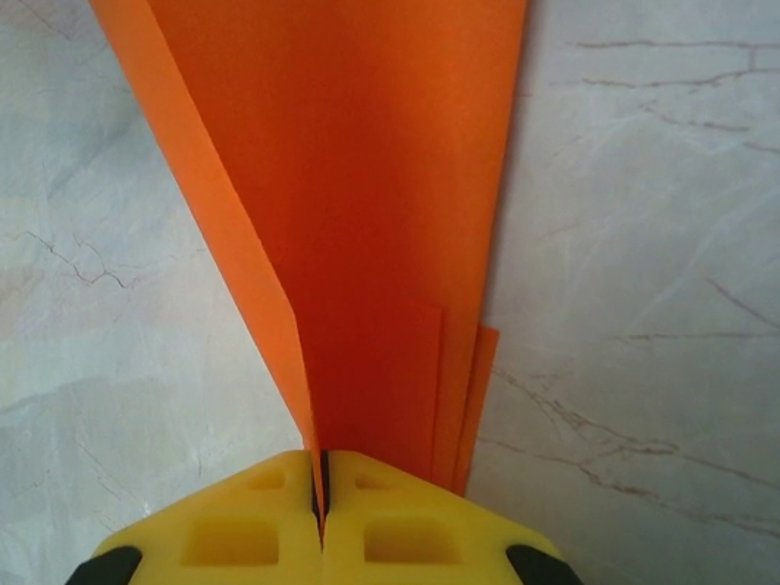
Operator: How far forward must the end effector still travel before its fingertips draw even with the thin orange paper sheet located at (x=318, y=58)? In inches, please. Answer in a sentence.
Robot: Moving straight along its axis, the tool tip reaches the level of the thin orange paper sheet located at (x=318, y=58) after 1.1 in.
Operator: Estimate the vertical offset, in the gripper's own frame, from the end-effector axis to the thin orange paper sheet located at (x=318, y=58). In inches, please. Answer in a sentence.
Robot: The up/down offset of the thin orange paper sheet located at (x=318, y=58) from the tool axis, in the end effector's frame, is 2.4 in up.
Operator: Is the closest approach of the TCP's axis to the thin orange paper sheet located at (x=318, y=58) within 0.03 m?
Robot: No.
